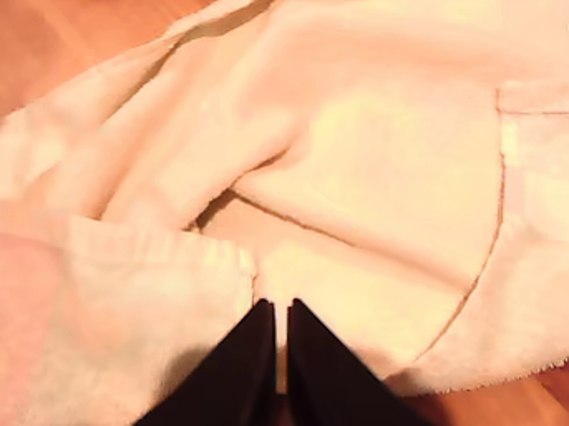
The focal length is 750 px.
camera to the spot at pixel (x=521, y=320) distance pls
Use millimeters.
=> 261 mm
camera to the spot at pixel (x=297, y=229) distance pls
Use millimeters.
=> 294 mm
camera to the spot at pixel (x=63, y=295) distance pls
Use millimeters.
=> 288 mm
